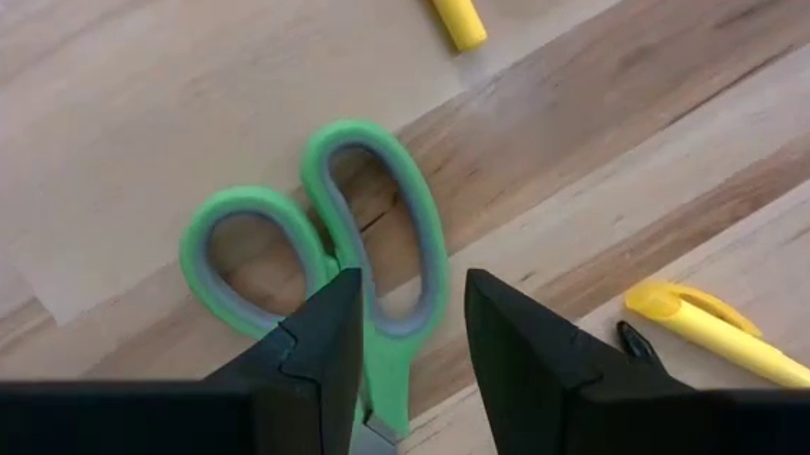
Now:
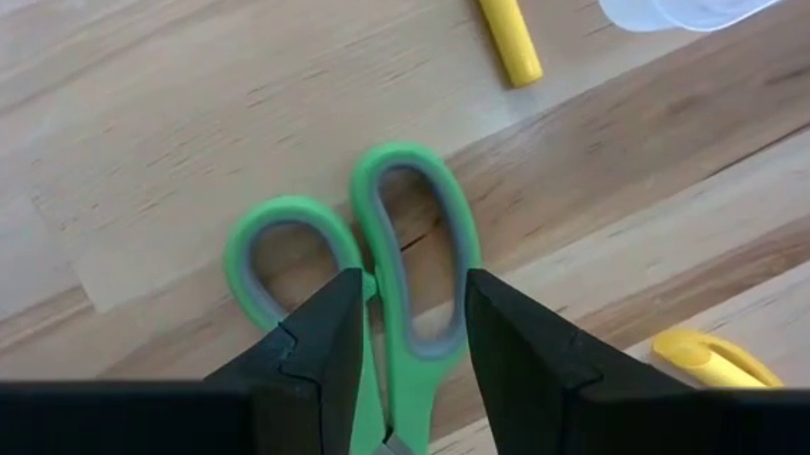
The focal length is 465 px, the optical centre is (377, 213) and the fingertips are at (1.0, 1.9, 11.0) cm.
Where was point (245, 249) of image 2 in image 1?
[201, 246]
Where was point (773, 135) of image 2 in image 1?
[728, 78]
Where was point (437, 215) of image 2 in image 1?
[394, 191]
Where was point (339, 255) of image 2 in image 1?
[297, 242]
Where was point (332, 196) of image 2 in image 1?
[284, 182]
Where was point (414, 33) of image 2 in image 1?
[350, 7]
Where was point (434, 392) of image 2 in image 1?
[408, 371]
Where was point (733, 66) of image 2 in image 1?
[682, 11]
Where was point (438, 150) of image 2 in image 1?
[388, 126]
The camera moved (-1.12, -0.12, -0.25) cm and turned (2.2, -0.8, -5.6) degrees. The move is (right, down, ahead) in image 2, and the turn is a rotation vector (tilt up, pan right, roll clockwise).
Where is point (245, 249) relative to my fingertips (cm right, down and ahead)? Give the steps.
Match in image 1: (201, 246)
Lens distortion: small
Without the rotation = (201, 246) rotated by (-2.2, 0.8, 5.6) degrees = (205, 247)
Disparity in x = 205 - 245 = -40 px
Pixels from centre = 205 - 377 = -172 px
Depth = (focal length * move right - pixels from centre * move ahead) / disparity = (465 * (-1.12) - (-172) * (-0.25)) / (-40) = (-520.8 - 43) / (-40) = -563.8 / (-40) = 14.1 cm
Right of the camera = (x - centre x) * depth / focal length = (245 - 377) * 14.1 / 465 = -4.0 cm
Down from the camera = (y - centre y) * depth / focal length = (249 - 213) * 14.1 / 465 = 1.1 cm
From the fingertips = (right, down, depth) - fingertips = (-4.0, 1.1, 14.1) - (1.0, 1.9, 11.0) = (-5.0, -0.8, 3.1) cm
Between the fingers? no
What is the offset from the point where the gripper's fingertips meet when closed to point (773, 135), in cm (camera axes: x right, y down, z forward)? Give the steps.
Match in image 1: (728, 78)
Lens distortion: small
Without the rotation = (728, 78) rotated by (-2.2, 0.8, 5.6) degrees = (746, 131)
Disparity in x = 746 - 773 = -27 px
Pixels from centre = 746 - 377 = 369 px
Depth = (focal length * move right - pixels from centre * move ahead) / disparity = (465 * (-1.12) - 369 * (-0.25)) / (-27) = (-520.8 - (-92.25)) / (-27) = -428.55 / (-27) = 15.9 cm
Right of the camera ≈ 13.7 cm
Down from the camera ≈ -2.7 cm
From the fingertips = (right, down, depth) - fingertips = (13.7, -2.7, 15.9) - (1.0, 1.9, 11.0) = (12.7, -4.6, 4.9) cm
Between the fingers? no
